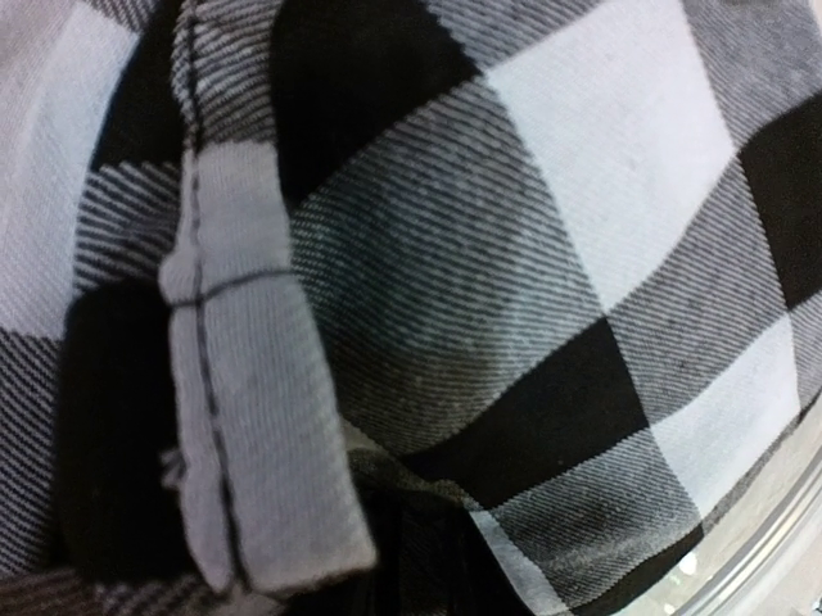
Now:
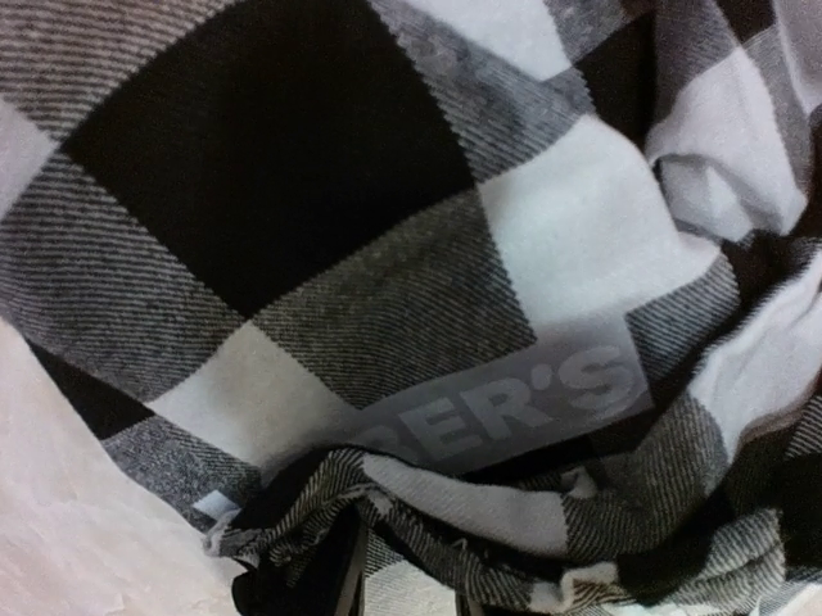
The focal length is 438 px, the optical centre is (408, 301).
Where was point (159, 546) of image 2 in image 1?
out of view
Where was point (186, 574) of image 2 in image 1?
out of view
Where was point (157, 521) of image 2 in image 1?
out of view
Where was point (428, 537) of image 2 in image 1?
moved
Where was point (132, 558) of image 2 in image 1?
out of view
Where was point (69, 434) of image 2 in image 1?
out of view
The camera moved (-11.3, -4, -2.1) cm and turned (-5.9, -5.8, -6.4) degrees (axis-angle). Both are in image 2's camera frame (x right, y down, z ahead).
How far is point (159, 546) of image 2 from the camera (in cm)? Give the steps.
Same point in image 1: out of view, so can't triangulate
Depth by eye ~ 10.4 cm
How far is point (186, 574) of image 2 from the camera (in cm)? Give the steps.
Same point in image 1: out of view, so can't triangulate
Depth by eye ~ 10.9 cm
